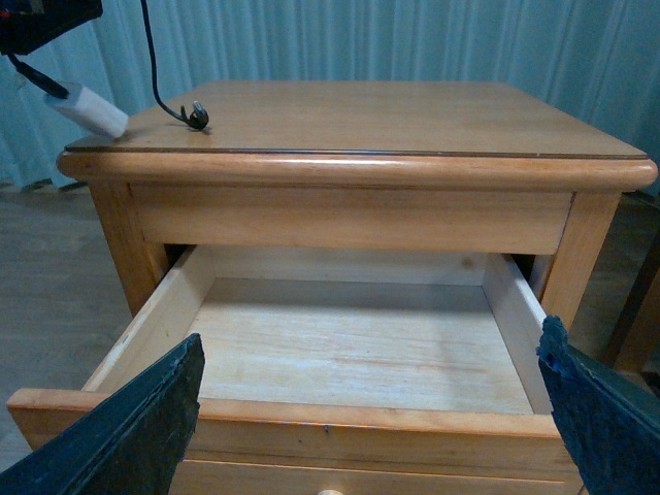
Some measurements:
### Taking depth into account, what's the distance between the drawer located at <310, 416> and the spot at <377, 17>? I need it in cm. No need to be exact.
Approximately 124 cm

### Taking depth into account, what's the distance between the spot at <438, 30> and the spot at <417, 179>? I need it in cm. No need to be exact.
Approximately 108 cm

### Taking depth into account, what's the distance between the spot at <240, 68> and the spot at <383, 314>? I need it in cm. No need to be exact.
Approximately 110 cm

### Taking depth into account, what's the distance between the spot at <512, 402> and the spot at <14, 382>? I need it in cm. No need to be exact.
Approximately 89 cm

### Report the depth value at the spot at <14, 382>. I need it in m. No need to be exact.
Approximately 0.79 m

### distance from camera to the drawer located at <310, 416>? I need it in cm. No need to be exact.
Approximately 23 cm

